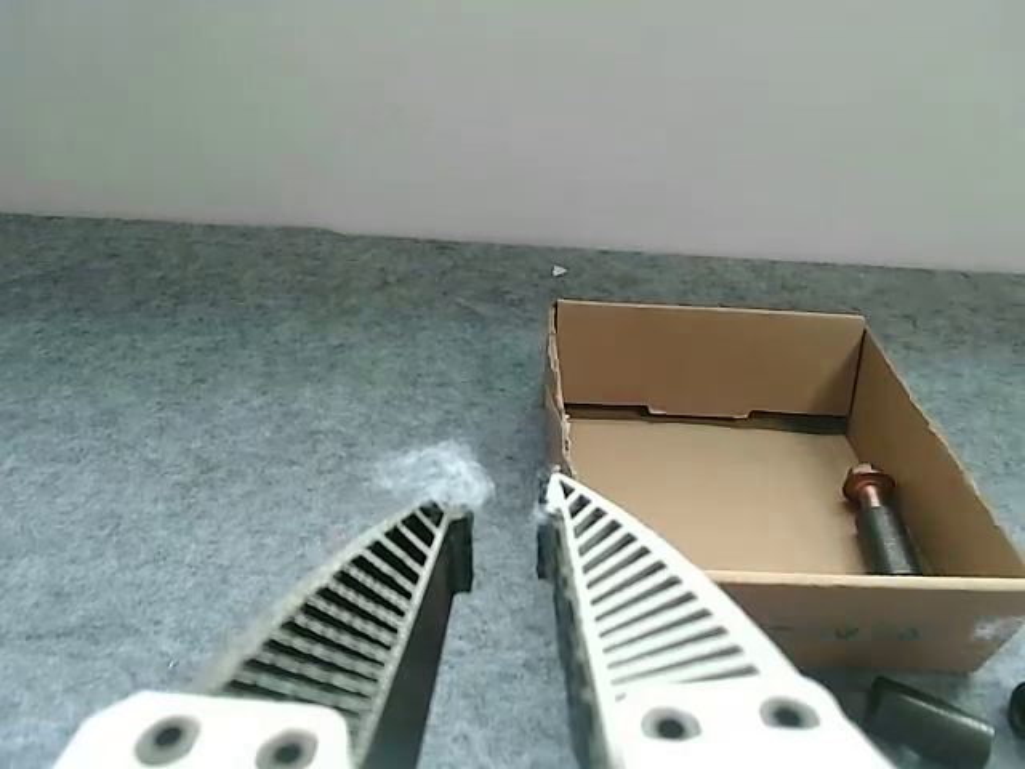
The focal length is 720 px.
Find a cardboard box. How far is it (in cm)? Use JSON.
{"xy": [721, 423], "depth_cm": 35.8}
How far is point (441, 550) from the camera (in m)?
0.115
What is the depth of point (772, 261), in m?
0.494
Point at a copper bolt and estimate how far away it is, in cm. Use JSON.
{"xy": [867, 487], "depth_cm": 31.3}
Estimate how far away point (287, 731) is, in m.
0.072
